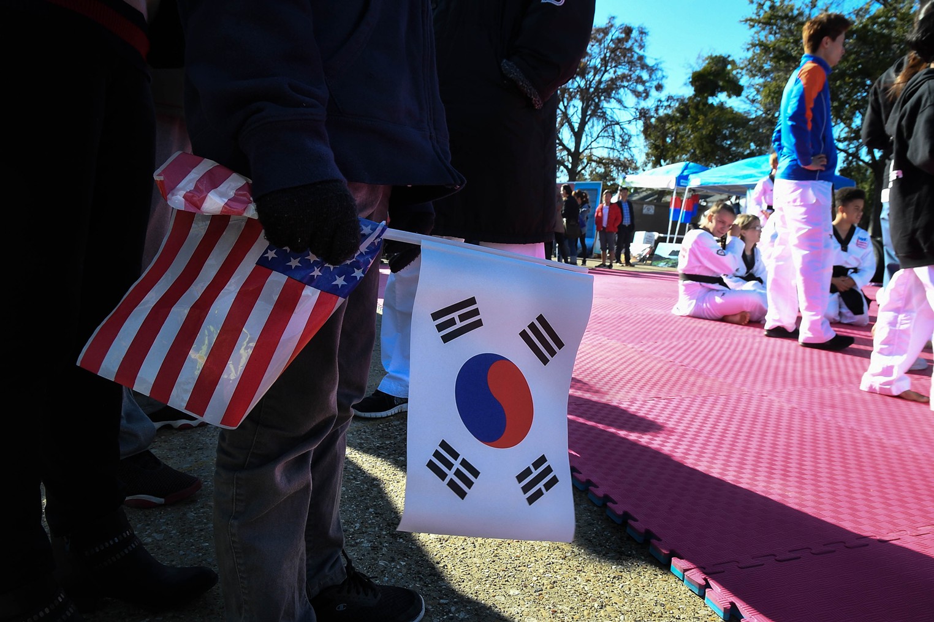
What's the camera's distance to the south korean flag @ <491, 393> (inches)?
Close to 41.6 in.
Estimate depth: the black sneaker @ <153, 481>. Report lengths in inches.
The black sneaker @ <153, 481> sits about 58.9 in away.
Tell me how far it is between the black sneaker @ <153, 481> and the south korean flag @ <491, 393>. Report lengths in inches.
Just about 30.6 in.
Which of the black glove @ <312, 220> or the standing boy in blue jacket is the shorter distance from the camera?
The black glove.
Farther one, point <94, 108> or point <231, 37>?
The farther one is point <94, 108>.
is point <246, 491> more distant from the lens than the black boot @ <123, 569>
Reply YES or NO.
NO
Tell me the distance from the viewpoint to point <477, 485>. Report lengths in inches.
41.0 in, roughly.
